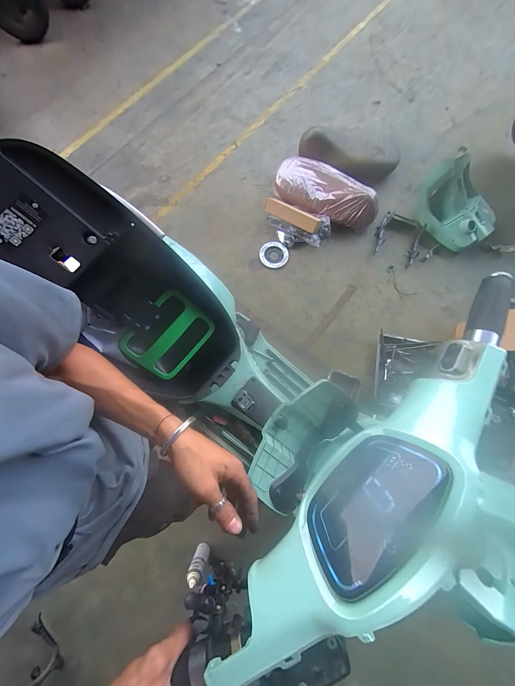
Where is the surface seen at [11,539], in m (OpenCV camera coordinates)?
(-0.237, 0.189, 0.234)

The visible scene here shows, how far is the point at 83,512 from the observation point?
357 millimetres

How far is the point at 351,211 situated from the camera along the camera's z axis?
140.7 cm

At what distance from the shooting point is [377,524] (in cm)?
21.5

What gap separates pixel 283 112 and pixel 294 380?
70.06 inches

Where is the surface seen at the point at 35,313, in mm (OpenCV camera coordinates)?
(-250, -33, 275)

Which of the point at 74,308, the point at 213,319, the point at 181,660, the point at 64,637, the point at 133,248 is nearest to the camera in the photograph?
the point at 181,660

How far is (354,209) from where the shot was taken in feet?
4.584

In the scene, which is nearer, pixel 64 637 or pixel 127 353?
pixel 127 353

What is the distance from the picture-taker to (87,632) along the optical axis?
1025mm

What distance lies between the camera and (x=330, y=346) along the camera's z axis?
4.552 feet

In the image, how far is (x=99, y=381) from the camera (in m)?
0.347

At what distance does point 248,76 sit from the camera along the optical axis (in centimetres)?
173.3

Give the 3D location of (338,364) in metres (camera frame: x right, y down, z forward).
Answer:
(0.450, 0.118, 1.354)

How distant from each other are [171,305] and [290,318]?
37.83 inches

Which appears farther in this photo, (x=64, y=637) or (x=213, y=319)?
(x=64, y=637)

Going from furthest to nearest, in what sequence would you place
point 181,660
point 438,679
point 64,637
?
1. point 438,679
2. point 64,637
3. point 181,660

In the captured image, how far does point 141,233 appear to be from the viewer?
439 millimetres

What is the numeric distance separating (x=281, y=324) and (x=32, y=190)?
1.157m

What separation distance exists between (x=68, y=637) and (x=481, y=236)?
2.826 meters

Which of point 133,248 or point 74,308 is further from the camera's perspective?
point 133,248

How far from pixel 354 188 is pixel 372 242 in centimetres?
32.3

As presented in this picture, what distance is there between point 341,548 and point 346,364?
1.201m
